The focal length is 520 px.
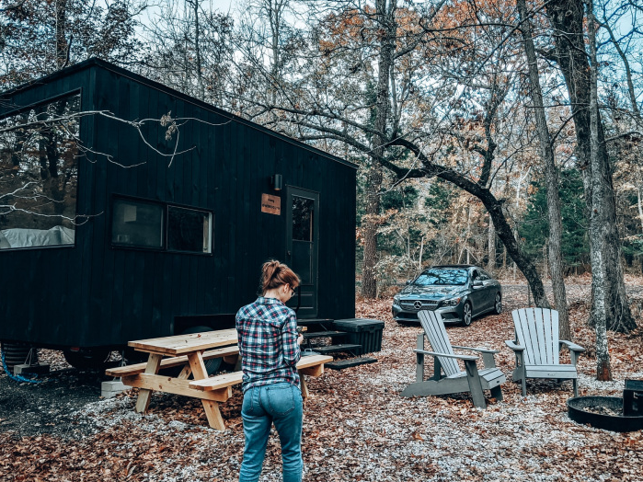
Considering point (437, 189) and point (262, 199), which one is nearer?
point (262, 199)

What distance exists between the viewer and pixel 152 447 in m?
4.37

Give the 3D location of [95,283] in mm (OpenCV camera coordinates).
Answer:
(-2418, 457, 5518)

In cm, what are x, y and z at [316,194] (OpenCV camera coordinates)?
(-8, -83, 917)

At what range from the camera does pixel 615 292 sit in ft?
32.8

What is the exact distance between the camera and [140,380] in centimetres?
527

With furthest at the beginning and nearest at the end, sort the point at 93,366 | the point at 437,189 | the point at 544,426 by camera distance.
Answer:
the point at 437,189
the point at 93,366
the point at 544,426

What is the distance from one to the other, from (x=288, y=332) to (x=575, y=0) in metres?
9.11

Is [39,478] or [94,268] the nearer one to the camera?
[39,478]

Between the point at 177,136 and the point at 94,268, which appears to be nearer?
the point at 94,268

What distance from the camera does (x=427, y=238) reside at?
2505 cm

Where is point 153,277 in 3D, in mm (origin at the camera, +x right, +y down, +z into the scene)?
(-2026, 437, 6214)

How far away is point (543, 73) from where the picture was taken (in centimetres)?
1079

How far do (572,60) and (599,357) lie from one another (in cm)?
471

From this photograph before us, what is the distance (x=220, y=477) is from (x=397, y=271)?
15.4 m

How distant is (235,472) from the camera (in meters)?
3.85

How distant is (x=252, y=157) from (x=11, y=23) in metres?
5.61

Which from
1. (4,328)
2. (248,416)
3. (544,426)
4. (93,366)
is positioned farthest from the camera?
(93,366)

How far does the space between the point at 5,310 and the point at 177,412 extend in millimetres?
2684

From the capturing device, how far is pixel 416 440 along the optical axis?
15.0ft

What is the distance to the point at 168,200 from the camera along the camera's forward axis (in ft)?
21.1

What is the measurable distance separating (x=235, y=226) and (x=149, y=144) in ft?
6.13

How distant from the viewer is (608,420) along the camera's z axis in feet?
15.3
